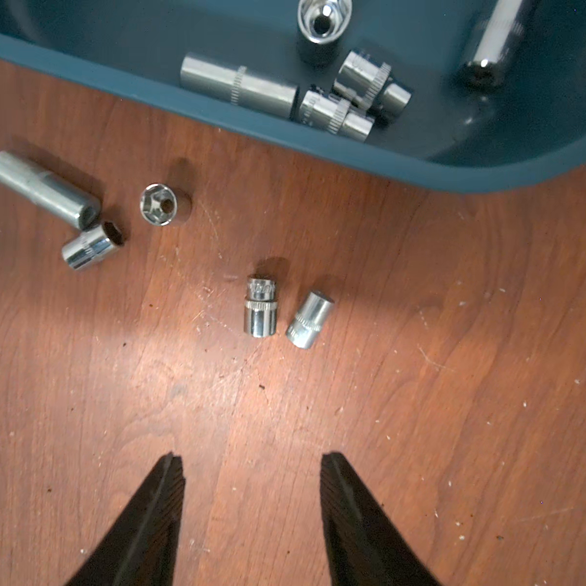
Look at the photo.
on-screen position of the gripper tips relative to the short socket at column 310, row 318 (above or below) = below
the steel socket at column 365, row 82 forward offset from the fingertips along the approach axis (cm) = 8.4
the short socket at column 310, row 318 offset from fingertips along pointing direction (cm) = 6.6
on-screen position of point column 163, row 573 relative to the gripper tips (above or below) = below
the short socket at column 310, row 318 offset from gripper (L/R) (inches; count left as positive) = -0.9
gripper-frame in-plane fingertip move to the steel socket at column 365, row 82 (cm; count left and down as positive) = [-4.0, -9.8]
